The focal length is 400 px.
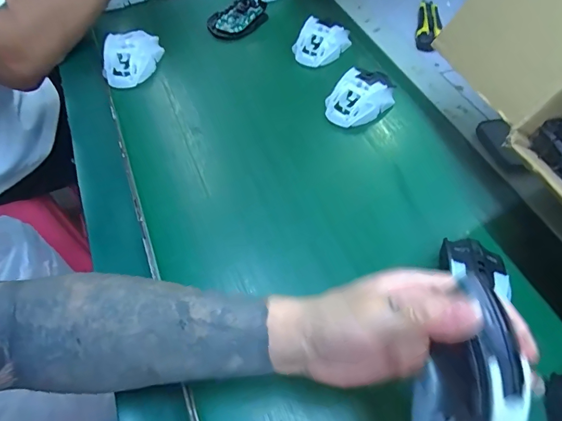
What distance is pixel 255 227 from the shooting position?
2.250 feet

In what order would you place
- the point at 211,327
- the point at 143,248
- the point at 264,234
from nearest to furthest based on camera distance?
1. the point at 211,327
2. the point at 143,248
3. the point at 264,234

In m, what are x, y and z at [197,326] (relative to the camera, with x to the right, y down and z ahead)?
(-0.057, 0.080, 0.273)

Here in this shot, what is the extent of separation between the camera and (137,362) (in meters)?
0.280

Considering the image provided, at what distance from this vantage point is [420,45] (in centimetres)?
62.7

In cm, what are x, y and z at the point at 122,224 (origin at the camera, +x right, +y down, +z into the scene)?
(-16.0, 1.4, 40.6)

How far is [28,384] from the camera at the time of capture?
29.6 cm

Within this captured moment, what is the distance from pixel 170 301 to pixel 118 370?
0.203 ft

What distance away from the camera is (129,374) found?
0.286m

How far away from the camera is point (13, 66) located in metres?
0.541

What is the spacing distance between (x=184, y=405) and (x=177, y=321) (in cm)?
8.7

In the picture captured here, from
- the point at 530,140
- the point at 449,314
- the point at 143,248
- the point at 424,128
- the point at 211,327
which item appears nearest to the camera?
the point at 449,314

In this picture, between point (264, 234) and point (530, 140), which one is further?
point (264, 234)

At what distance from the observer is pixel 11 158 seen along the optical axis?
2.219ft

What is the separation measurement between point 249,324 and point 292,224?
0.422 m

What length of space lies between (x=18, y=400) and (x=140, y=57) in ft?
1.500

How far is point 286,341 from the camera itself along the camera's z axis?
0.833 ft

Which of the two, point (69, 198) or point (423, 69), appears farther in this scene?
point (69, 198)

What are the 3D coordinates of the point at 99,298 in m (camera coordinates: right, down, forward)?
(-0.128, 0.062, 0.283)

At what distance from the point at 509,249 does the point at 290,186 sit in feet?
1.134

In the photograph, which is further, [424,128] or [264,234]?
[264,234]

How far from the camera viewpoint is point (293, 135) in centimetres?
68.3

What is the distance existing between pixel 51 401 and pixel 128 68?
0.478m
